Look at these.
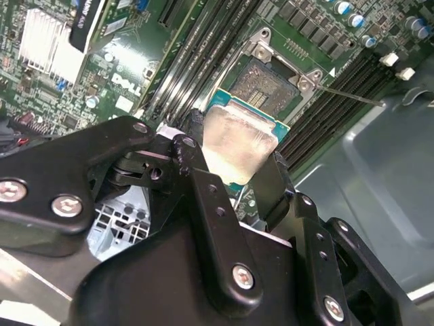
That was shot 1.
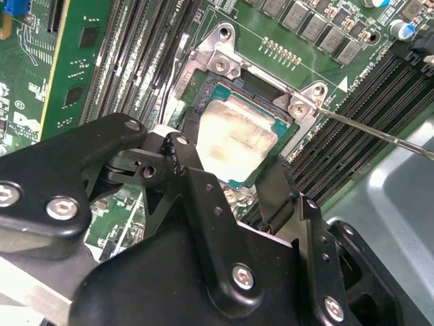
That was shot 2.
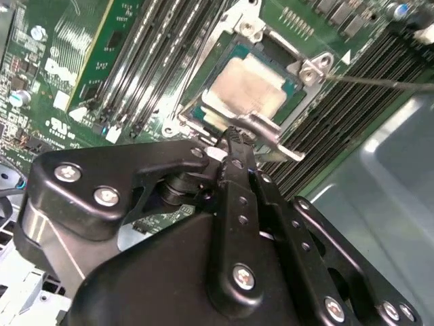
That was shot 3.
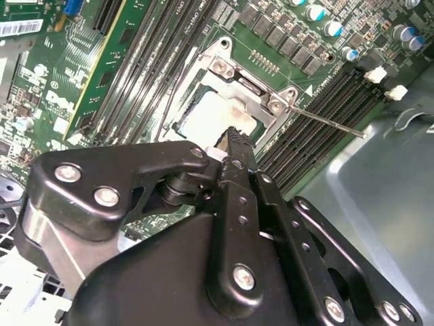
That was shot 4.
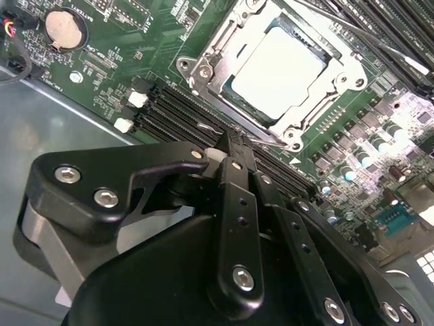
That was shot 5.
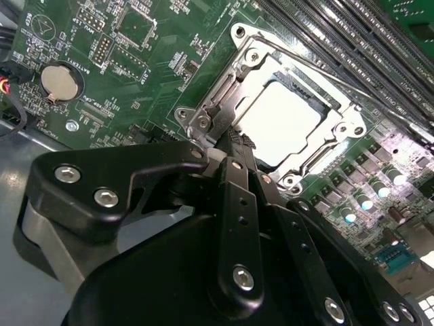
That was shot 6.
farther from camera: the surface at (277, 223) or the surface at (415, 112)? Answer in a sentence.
Of the surface at (277, 223) and the surface at (415, 112), the more distant from the viewpoint is the surface at (415, 112).
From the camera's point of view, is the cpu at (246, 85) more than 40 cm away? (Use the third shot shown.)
no
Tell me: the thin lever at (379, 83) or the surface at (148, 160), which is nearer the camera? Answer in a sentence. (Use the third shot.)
Of the two, the thin lever at (379, 83) and the surface at (148, 160), the one nearest the camera is the surface at (148, 160).
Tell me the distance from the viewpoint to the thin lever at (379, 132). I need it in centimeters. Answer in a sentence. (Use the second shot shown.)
The photo places the thin lever at (379, 132) at a depth of 10.1 cm.
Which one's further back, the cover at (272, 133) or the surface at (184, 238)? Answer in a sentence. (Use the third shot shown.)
Checking the cover at (272, 133) against the surface at (184, 238), the farther from the camera turns out to be the cover at (272, 133).
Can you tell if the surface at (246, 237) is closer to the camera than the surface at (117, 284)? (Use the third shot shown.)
no
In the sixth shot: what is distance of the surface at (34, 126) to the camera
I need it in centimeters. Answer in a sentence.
The estimated depth of the surface at (34, 126) from the camera is 16.6 cm.
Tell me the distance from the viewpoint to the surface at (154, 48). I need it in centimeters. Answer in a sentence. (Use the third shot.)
Along the camera's viewing axis, the surface at (154, 48) is 15.7 cm out.
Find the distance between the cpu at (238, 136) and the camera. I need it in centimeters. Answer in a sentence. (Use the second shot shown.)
The cpu at (238, 136) lies at roughly 14.7 cm from the camera.
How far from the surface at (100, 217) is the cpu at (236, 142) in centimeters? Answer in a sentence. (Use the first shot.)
The distance separating the cpu at (236, 142) and the surface at (100, 217) is roughly 22.7 cm.
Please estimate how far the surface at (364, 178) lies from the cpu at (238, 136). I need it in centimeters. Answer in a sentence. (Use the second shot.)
Between the surface at (364, 178) and the cpu at (238, 136), the distance is 8.8 cm.
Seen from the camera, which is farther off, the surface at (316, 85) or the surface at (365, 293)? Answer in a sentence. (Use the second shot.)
Given the surface at (316, 85) and the surface at (365, 293), the farther one from the lens is the surface at (316, 85).
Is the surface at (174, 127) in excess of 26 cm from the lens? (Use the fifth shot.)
no
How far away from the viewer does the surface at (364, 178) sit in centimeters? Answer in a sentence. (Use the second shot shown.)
As far as I can tell, the surface at (364, 178) is 16.9 cm from the camera.
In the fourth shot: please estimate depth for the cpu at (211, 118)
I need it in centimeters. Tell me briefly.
The camera depth at the cpu at (211, 118) is 18.8 cm.
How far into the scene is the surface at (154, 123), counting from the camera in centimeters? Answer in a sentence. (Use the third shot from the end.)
The z-distance from the camera to the surface at (154, 123) is 19.7 cm.
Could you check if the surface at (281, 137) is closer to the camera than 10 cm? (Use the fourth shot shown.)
no
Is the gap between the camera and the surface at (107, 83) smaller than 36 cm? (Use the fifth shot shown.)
yes
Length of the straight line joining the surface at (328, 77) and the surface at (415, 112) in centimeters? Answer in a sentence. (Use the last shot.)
The direct distance between the surface at (328, 77) and the surface at (415, 112) works out to 5.8 cm.
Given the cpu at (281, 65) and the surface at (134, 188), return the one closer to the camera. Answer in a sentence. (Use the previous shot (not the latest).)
Comparing the cpu at (281, 65) and the surface at (134, 188), the smaller distance from the camera belongs to the surface at (134, 188).
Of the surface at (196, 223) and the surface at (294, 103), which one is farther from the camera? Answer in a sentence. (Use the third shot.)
Seen from the camera, of the surface at (294, 103) and the surface at (196, 223) the further one is the surface at (294, 103).
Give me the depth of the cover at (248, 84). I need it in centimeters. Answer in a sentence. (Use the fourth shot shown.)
The camera is separated from the cover at (248, 84) by 17.8 cm.
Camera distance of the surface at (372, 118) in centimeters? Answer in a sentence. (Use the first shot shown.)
Measured from the camera, the surface at (372, 118) is 24.0 cm away.
